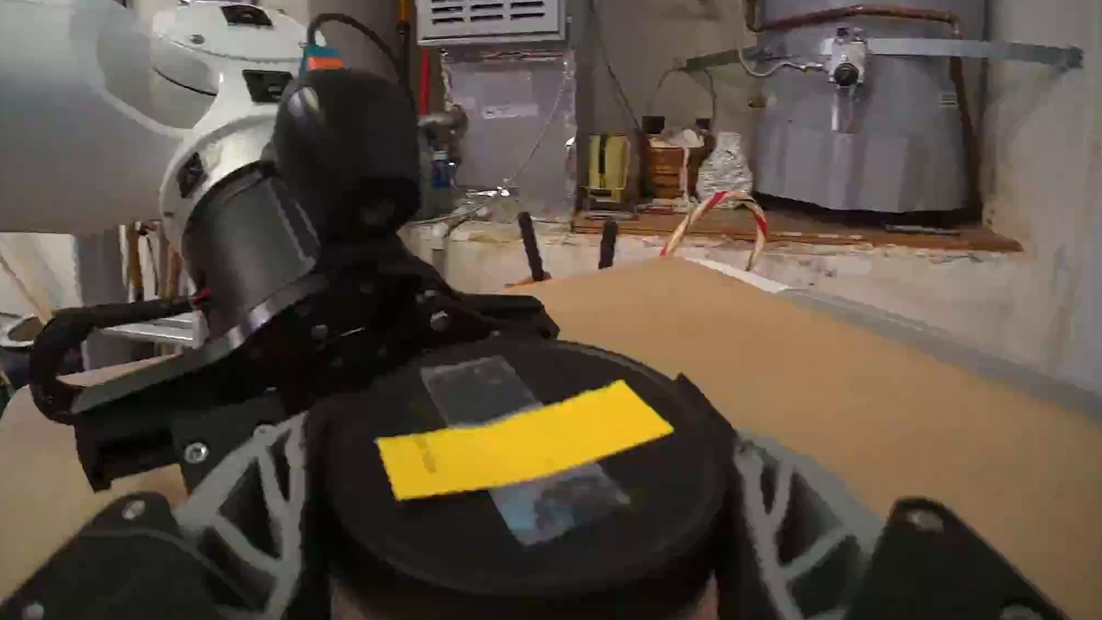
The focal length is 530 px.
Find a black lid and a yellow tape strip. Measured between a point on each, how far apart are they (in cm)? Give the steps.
Black lid: pixel (542, 513), depth ≈ 7.6 cm
Yellow tape strip: pixel (520, 452), depth ≈ 8.9 cm
Gap across the image ≈ 0.6 cm
Depth gap = 8.9 − 7.6 = 1.3 cm
Distance = √(gap across the image² + depth gap²) = √(0.6² + 1.3²) = 1.4 cm
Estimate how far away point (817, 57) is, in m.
1.239
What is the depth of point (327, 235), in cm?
13.6
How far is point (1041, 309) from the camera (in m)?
1.069
